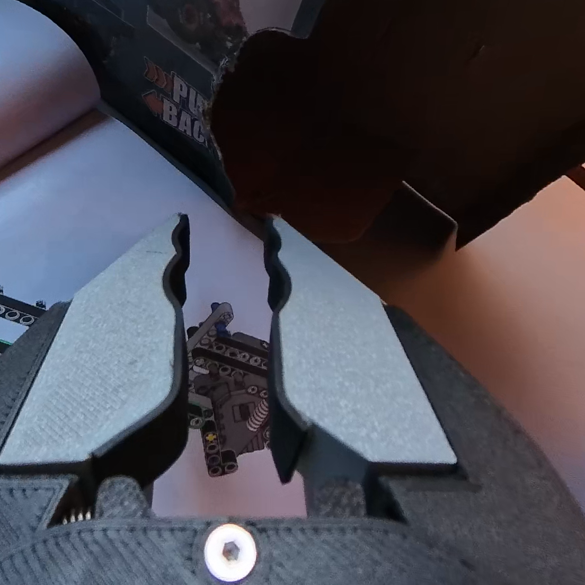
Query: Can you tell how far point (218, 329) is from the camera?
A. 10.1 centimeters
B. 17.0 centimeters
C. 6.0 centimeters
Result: B
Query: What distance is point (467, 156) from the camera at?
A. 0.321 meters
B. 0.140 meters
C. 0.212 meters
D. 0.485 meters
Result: C
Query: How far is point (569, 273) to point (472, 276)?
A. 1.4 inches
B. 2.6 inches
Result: B
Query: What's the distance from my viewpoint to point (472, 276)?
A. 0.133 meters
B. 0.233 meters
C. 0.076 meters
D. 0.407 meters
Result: B
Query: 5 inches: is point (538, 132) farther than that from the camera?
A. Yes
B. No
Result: A
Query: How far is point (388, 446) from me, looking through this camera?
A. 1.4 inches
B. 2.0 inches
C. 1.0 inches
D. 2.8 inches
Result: D
